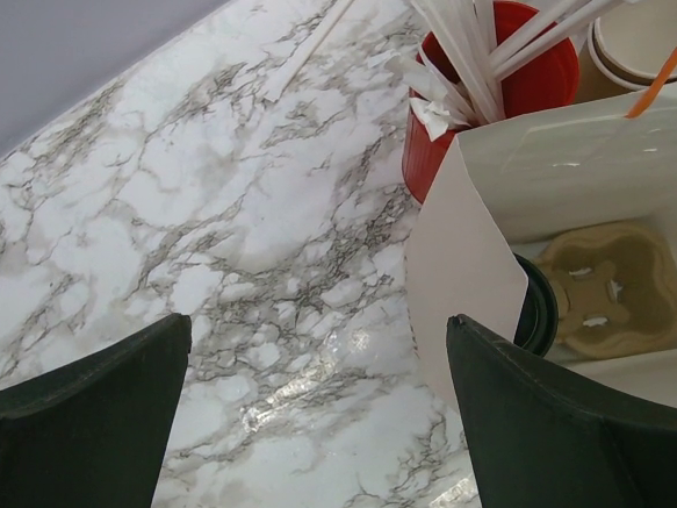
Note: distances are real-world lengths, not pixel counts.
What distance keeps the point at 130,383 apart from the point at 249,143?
397 mm

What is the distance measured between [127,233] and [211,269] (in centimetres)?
10.0

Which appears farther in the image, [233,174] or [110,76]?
[110,76]

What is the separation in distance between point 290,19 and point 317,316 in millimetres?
324

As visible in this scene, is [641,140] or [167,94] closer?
[641,140]

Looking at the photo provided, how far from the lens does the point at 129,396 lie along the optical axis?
10.4cm

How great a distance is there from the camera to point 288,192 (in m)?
0.46

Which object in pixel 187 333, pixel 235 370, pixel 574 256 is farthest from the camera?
pixel 235 370

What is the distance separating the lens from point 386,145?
457mm

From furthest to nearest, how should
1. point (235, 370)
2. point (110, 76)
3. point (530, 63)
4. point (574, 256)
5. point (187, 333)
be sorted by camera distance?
1. point (110, 76)
2. point (235, 370)
3. point (574, 256)
4. point (530, 63)
5. point (187, 333)

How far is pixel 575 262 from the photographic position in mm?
386

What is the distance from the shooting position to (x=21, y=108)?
47.8cm

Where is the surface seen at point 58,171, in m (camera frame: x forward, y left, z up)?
(0.487, 0.302, 0.089)

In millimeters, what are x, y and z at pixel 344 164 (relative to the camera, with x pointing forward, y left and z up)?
(457, -6, 89)

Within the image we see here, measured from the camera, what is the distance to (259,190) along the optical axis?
460mm

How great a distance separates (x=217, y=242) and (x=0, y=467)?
0.40 metres

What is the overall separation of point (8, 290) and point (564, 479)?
54.4 cm

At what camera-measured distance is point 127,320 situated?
1.457 ft

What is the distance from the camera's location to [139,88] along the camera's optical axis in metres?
0.50

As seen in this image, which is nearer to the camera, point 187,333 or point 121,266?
point 187,333

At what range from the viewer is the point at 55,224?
0.47m

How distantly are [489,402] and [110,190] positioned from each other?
0.47 m

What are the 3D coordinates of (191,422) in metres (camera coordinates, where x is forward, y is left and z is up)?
(0.418, 0.138, -0.157)
